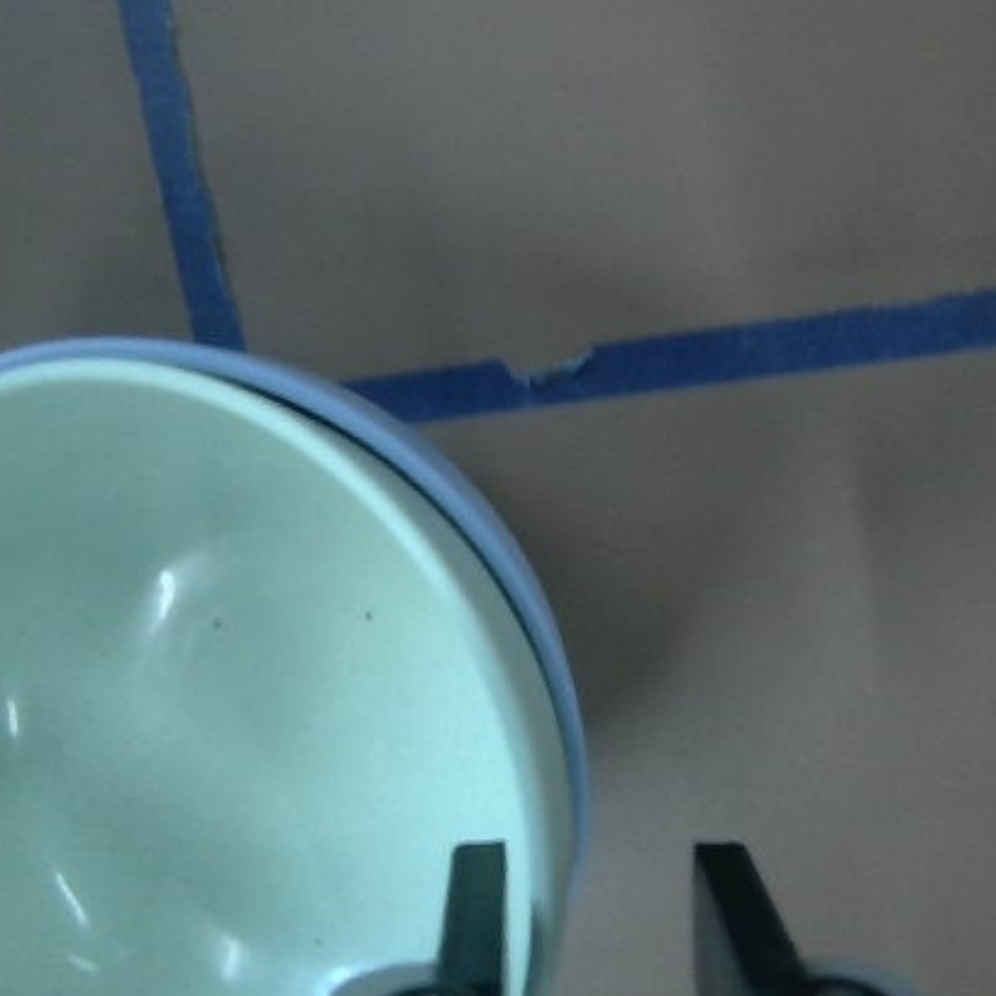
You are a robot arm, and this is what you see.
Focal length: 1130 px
jaw alignment to the green bowl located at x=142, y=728:
82 millimetres left / 11 millimetres up
forward gap from the fingertips along the approach axis to the green bowl:
52 millimetres
